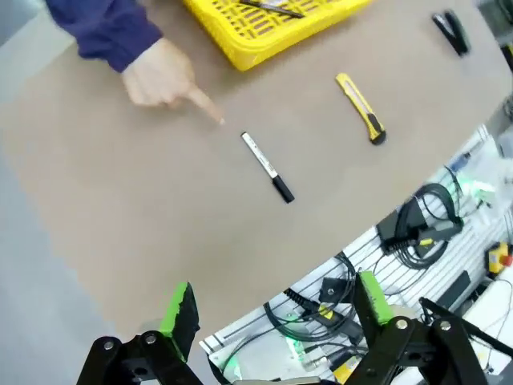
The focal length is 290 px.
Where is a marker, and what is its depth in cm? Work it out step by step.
Location: (276, 180)
Edge pixels: (243, 132), (291, 201)
Span in the image = √((291 - 243)² + (201 - 132)²) = 84 px
True span ≈ 13.7 cm
Distance = focal length × true span / span in the image = 290 × 13.7 / 84 = 47.3 cm
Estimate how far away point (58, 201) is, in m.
0.432
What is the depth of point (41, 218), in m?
0.429
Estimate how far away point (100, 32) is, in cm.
27.0
